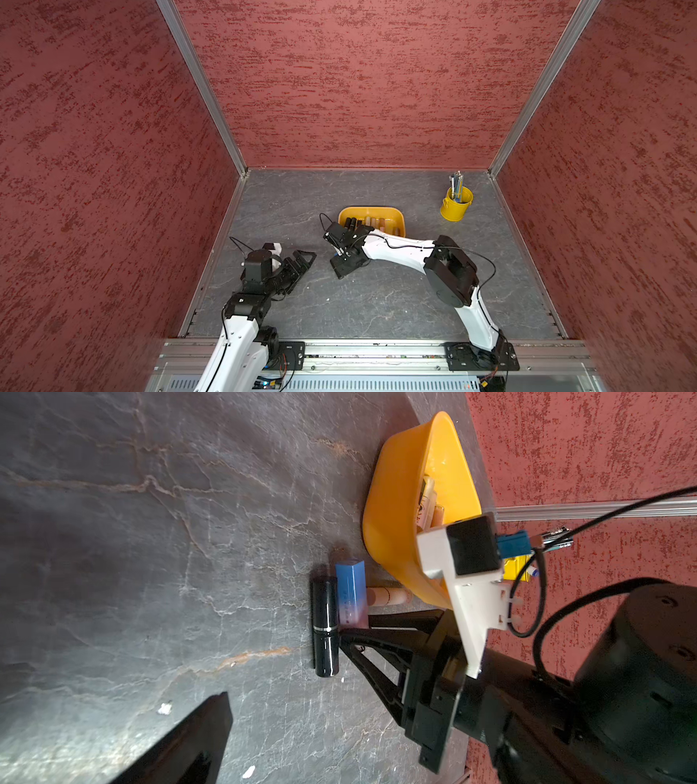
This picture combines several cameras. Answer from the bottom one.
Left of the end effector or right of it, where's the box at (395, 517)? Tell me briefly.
The box at (395, 517) lies to the gripper's right.
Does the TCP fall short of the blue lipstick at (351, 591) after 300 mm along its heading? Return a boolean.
False
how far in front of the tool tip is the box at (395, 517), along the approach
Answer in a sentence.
Counting only the direction the gripper points, the box at (395, 517) is ahead of the jaw tips by 16.2 cm.
